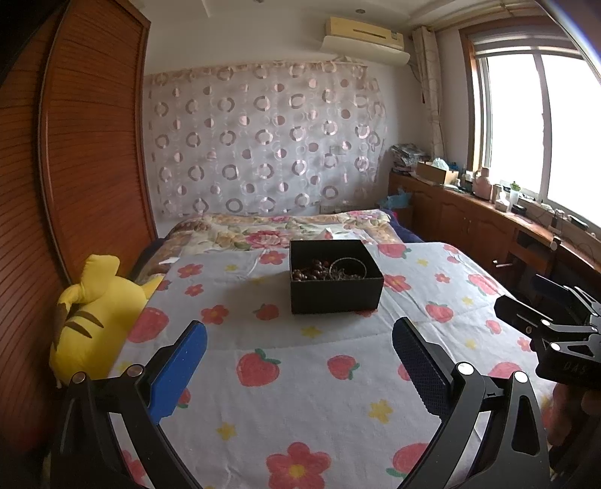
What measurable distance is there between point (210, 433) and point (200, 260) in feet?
1.19

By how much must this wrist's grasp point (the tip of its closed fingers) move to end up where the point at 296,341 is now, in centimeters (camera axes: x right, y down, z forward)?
(-0.4, 7.1, 14.4)

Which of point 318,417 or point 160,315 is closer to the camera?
point 318,417

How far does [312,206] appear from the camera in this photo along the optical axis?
223.3 centimetres

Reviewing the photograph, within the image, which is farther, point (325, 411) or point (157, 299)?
point (157, 299)

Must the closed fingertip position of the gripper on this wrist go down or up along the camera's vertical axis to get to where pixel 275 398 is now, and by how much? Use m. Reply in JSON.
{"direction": "down", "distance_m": 0.109}

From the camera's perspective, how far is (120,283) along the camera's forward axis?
515mm

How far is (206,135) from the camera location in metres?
1.74

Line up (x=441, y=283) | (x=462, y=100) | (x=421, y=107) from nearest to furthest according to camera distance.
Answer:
1. (x=441, y=283)
2. (x=462, y=100)
3. (x=421, y=107)

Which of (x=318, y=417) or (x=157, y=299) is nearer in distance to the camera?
(x=318, y=417)

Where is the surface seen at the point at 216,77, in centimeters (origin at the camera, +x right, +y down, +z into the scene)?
(-73.9, -158.6, 150.0)

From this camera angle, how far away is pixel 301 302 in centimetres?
30.7

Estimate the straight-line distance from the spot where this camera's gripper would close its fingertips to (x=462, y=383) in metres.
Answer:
0.09

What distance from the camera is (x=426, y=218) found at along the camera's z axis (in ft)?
5.67

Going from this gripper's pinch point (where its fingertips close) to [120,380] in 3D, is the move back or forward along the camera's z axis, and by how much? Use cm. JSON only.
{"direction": "back", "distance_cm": 7.9}

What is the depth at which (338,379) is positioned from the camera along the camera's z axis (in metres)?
0.22

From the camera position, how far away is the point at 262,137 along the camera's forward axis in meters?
1.85

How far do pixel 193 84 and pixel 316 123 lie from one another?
1209mm

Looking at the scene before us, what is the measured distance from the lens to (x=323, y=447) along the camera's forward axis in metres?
0.15

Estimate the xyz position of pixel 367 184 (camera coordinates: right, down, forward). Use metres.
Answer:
(0.678, -0.715, 2.184)

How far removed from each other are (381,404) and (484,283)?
35.6cm

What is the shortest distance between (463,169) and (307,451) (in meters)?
2.26

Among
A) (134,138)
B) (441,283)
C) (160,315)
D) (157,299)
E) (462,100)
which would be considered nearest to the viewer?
(160,315)

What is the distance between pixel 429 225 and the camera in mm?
1696

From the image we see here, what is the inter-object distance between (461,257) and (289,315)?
17.23 inches

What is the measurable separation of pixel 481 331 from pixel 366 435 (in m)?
0.24

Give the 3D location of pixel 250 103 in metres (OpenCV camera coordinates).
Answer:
(-0.435, -1.342, 1.686)
